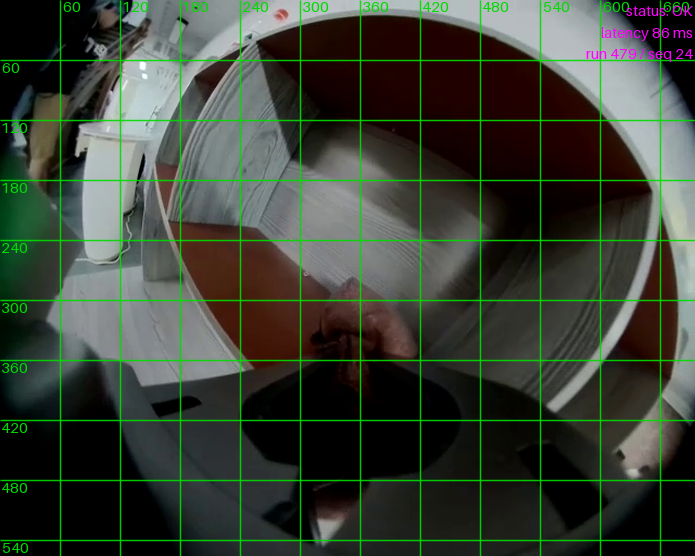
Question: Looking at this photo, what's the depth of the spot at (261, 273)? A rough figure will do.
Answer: I'd estimate 158 mm.

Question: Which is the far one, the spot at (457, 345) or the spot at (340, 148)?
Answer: I think the spot at (340, 148).

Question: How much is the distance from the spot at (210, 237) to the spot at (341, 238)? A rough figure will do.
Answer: I'd say 152 mm.

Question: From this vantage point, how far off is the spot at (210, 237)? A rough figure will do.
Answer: Close to 148 mm.

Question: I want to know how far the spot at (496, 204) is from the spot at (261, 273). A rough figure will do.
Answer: About 252 mm.

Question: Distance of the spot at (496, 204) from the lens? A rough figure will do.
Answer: 126 mm.

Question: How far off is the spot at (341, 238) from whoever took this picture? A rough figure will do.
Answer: Maybe 191 mm.

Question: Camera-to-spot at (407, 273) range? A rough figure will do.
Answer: I'd estimate 169 mm.

